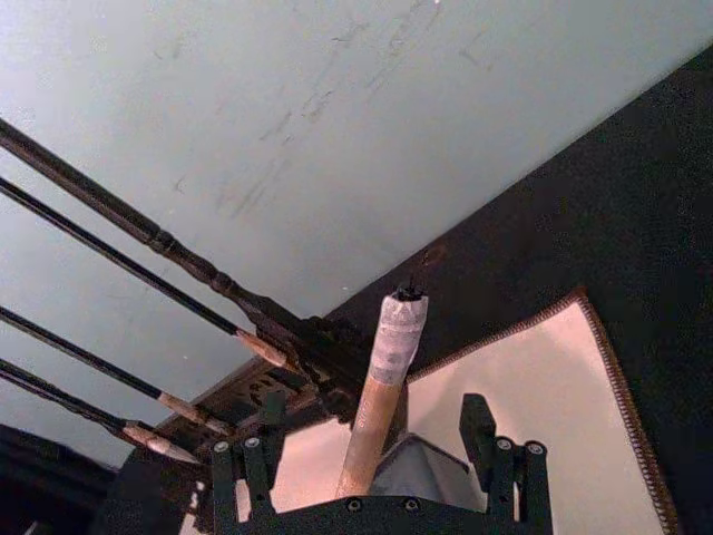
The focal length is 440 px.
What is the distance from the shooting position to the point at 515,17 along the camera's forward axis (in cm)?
30.1

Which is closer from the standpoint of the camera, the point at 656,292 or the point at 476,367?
the point at 656,292

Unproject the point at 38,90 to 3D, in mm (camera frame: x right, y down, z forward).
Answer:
(-276, -155, 380)

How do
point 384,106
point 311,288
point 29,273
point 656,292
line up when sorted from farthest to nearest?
point 29,273, point 311,288, point 384,106, point 656,292

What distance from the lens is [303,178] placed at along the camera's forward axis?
1.348ft

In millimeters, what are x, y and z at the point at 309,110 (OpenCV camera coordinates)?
(-37, -131, 365)

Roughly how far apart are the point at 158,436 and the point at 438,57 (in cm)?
40.1

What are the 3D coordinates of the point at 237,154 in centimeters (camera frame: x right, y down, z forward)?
(-10.6, -10.4, 40.1)

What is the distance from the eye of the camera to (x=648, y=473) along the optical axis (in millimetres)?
180

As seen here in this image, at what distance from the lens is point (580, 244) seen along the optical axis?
28.2 centimetres

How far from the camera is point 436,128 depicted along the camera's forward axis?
362 mm

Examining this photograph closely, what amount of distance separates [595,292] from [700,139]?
10.9 cm

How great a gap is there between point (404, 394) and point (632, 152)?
228 millimetres

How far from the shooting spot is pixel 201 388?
692 millimetres

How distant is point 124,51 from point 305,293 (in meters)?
0.293

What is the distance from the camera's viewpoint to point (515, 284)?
1.008 ft

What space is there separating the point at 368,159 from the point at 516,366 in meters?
0.217

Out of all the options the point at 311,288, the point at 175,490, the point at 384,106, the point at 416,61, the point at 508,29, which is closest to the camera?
the point at 508,29

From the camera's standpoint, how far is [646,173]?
272 millimetres

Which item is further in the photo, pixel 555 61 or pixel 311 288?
pixel 311 288

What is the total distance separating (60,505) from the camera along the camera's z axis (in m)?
0.886

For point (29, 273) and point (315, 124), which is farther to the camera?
point (29, 273)

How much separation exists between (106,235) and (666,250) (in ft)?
1.700
